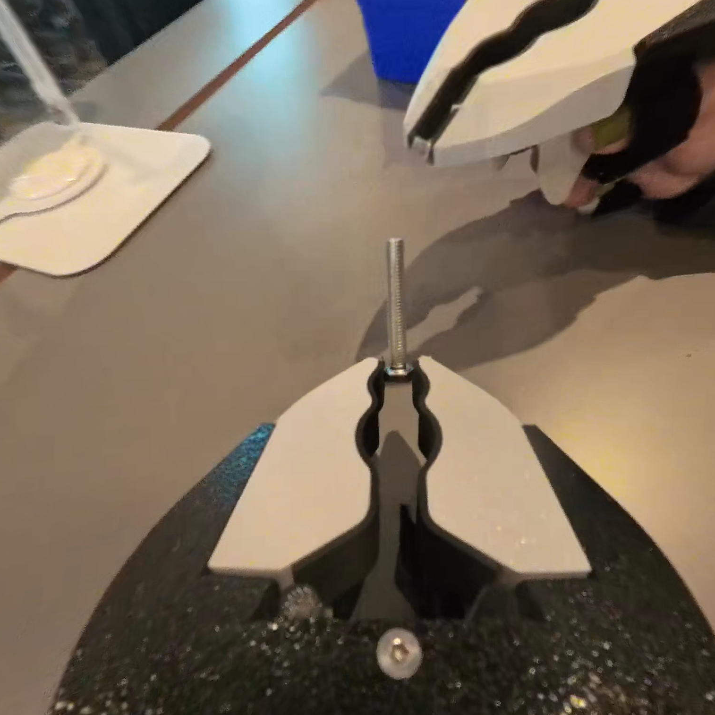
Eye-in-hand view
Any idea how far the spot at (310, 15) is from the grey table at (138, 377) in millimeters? 494
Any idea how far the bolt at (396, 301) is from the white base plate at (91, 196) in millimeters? 331
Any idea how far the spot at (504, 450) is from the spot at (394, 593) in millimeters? 92
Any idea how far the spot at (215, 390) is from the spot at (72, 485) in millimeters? 79
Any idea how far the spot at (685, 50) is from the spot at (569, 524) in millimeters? 132
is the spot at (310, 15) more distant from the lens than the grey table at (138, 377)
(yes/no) Yes
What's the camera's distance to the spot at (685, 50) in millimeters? 104
